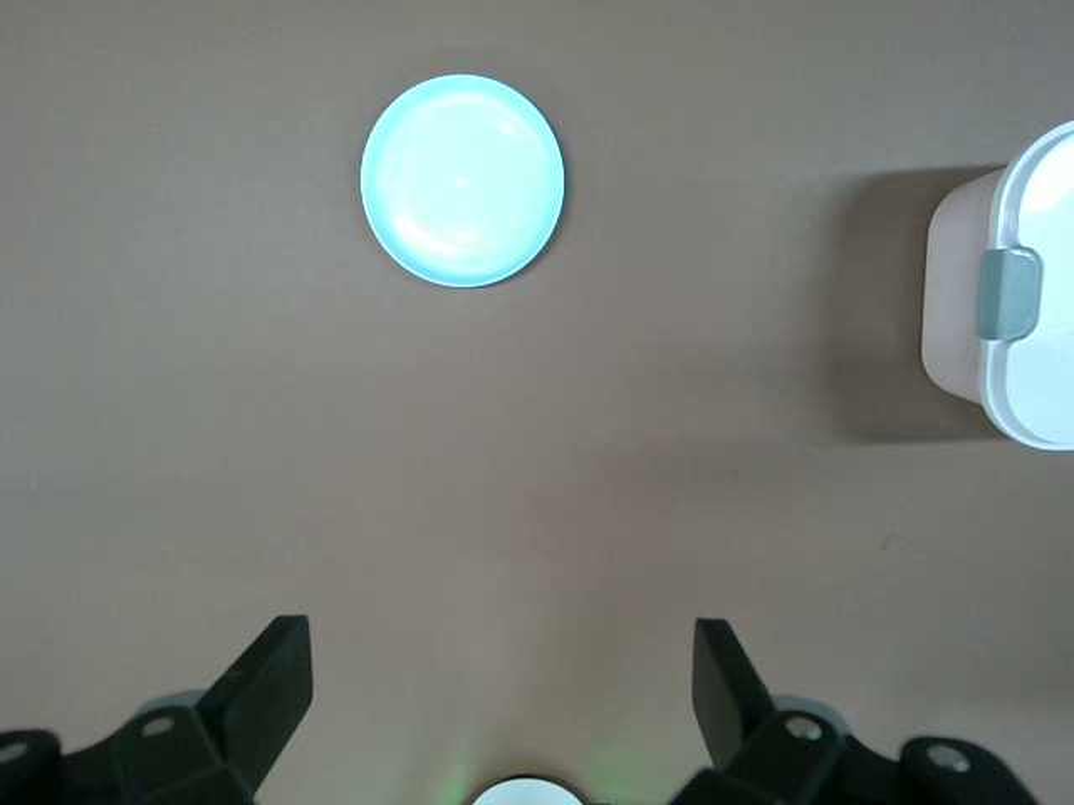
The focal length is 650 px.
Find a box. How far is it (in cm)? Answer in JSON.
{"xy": [1027, 309], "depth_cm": 46.3}
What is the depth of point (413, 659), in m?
0.69
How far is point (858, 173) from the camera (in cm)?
59.6
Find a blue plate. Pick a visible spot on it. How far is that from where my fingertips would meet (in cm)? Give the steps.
Where the fingertips would meet: at (501, 655), depth ~ 16.4 cm
Blue plate: at (465, 178), depth ~ 60.0 cm
Ahead = object depth - fingertip depth = 60.0 - 16.4 = 43.6 cm
Right of the fingertips ~ -6.1 cm
Down from the fingertips ~ -27.6 cm
Distance = sqrt(ahead**2 + right**2 + down**2) = sqrt(43.6**2 + (-6.1)**2 + (-27.6)**2) = 52.0 cm
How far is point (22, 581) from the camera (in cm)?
68.9
